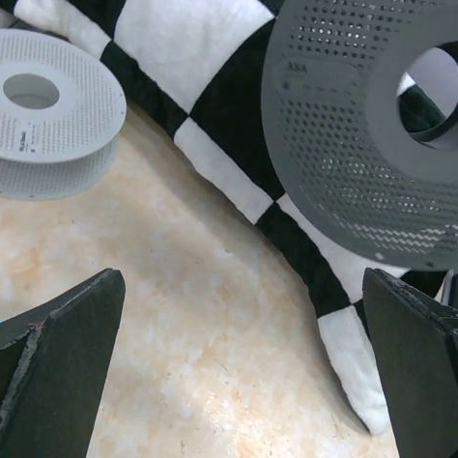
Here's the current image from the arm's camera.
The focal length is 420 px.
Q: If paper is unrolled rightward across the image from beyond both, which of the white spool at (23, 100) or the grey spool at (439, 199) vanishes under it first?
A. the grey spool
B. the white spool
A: B.
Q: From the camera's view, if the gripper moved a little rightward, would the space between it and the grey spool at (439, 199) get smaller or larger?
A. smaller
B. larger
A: A.
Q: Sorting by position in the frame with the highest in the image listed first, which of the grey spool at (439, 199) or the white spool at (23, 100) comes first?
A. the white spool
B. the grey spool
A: A.
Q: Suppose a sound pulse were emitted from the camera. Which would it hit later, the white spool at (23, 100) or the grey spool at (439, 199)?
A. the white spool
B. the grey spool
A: A.
